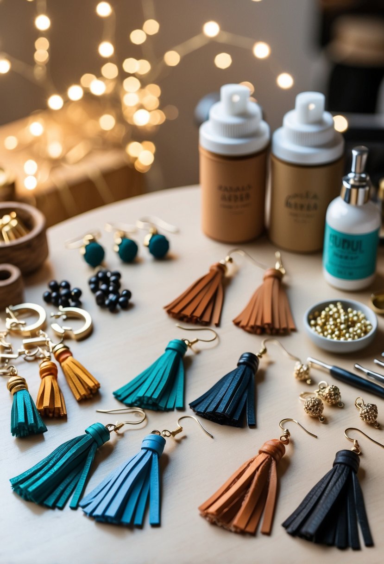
longest dimension the tan spray bottle at <303, 174>
[inches] Tell me briefly.
It's about 4.1 in long.
Estimate how far from the lens the brown leather tassel earring at <250, 490> is. [inches] Tell me briefly.
That's 19.0 in.
How about the tan spray bottle at <303, 174>, does it exceed 4.2 in across? Yes or no?
No.
Looking at the picture, what's the actual width of the black tassel earring at <334, 504>? [inches] Tell me briefly.
1.3 in or so.
